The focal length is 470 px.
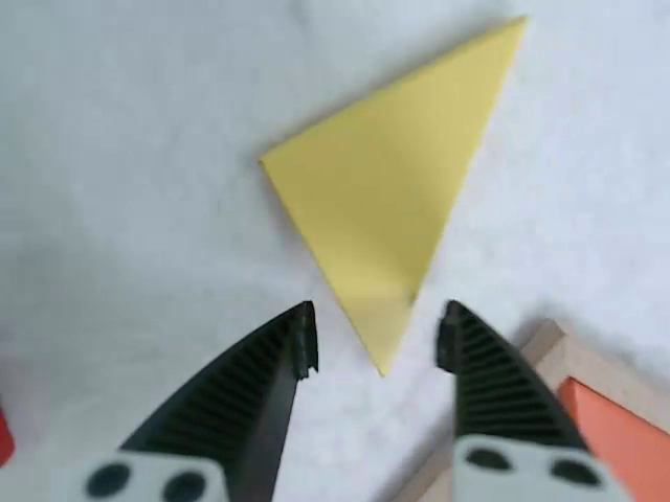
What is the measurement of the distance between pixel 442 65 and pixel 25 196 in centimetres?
11.8

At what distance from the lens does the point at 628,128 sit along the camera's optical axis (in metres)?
0.121

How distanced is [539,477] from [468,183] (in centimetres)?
7.8

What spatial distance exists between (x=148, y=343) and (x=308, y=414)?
5.7 cm

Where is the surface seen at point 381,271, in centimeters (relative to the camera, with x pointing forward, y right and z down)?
(13.5, 1.1, 0.6)

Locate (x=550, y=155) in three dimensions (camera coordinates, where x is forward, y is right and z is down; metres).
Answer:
(0.124, 0.054, -0.025)

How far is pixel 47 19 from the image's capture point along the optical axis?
11.8 centimetres

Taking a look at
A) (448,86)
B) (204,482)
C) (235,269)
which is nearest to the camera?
(204,482)

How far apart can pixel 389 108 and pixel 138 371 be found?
11.3cm

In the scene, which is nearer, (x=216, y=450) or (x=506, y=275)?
(x=216, y=450)

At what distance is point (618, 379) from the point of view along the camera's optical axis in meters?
0.139

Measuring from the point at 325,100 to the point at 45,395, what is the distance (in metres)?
0.130

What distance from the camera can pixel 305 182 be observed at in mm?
126

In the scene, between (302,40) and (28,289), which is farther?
(28,289)

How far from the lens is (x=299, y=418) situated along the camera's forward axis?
159 millimetres

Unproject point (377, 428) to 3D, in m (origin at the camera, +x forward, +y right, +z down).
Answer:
(0.158, 0.011, 0.059)

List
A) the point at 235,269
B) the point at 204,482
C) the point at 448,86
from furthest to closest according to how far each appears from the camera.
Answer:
the point at 235,269 > the point at 448,86 > the point at 204,482

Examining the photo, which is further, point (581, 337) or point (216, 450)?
point (581, 337)

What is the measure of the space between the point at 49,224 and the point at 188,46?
6.5 cm

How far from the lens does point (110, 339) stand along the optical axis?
14.8cm

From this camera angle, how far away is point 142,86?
0.123 metres

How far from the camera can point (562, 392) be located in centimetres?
14.4

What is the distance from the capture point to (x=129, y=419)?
158mm
